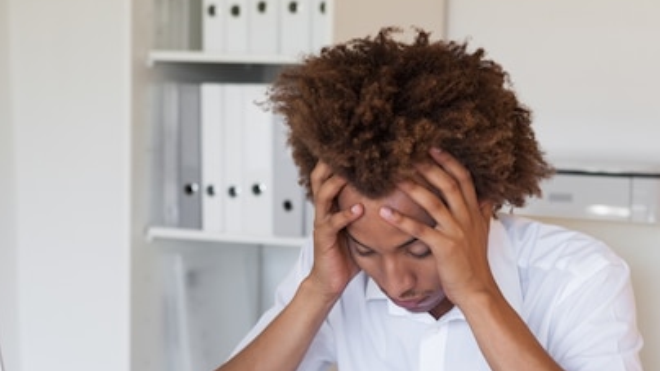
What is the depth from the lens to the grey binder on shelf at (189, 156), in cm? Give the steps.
Edges: (191, 84), (190, 228)
True size parallel to the image plane ≈ 30.3 cm
Apparent size = sqrt((191 - 190)^2 + (228 - 84)^2) = 144 px
Focal length ≈ 1440 px
Depth = focal length * true size / apparent size = 1440 * 30.3 / 144 = 303.0 cm
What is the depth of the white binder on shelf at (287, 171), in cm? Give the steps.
Edges: (280, 118), (284, 236)
True size parallel to the image plane ≈ 24.3 cm
Apparent size = sqrt((284 - 280)^2 + (236 - 118)^2) = 118 px
Depth = focal length * true size / apparent size = 1440 * 24.3 / 118 = 296.5 cm
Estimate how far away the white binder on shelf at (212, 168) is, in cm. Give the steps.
Edges: (212, 84), (212, 232)
True size parallel to the image plane ≈ 31.0 cm
Apparent size = 232 - 84 = 148 px
Depth = focal length * true size / apparent size = 1440 * 31.0 / 148 = 301.6 cm
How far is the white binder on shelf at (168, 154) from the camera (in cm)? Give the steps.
Edges: (166, 82), (165, 226)
True size parallel to the image plane ≈ 30.1 cm
Apparent size = sqrt((166 - 165)^2 + (226 - 82)^2) = 144 px
Depth = focal length * true size / apparent size = 1440 * 30.1 / 144 = 301.0 cm
